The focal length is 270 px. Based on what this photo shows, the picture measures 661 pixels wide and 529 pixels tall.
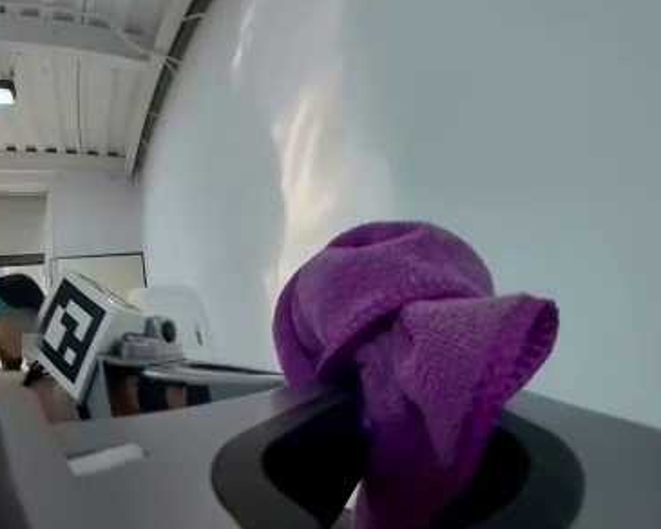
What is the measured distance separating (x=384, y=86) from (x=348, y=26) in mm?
163

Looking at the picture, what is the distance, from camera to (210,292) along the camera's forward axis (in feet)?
3.089

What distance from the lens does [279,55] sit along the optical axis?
52.9cm

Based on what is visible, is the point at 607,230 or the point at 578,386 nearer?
the point at 607,230

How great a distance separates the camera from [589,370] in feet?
0.582

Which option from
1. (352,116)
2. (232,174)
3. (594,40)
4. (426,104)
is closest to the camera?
(594,40)

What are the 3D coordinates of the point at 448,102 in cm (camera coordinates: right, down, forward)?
(12.5, -18.6, 25.9)

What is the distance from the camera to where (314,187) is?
458mm

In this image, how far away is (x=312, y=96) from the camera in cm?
44.6

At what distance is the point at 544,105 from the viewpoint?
180mm

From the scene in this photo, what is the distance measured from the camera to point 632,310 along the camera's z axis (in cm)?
14.4

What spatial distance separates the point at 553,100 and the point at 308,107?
0.397 meters

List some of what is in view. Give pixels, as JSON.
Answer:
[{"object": "cloth", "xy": [399, 327]}]

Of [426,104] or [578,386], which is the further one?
[426,104]

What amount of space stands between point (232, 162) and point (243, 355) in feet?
1.740

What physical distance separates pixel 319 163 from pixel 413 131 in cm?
18.5

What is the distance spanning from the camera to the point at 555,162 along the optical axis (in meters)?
0.183

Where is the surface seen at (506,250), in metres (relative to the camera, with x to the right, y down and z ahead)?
(0.173, -0.012, 0.234)
